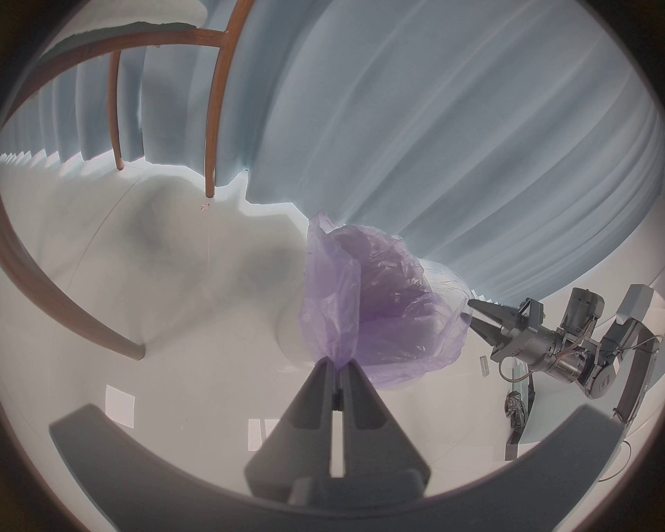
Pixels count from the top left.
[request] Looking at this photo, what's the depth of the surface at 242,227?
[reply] About 445 mm from the camera.
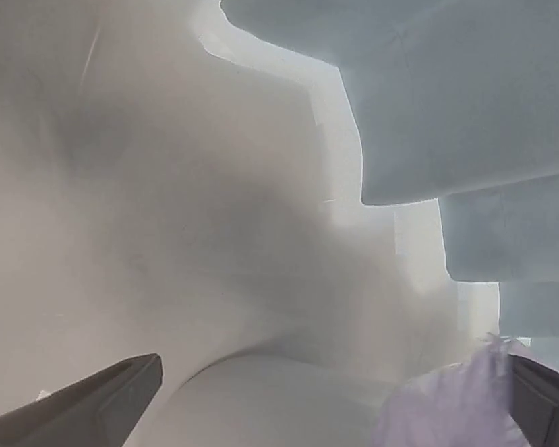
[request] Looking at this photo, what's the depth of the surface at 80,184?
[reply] About 238 mm from the camera.
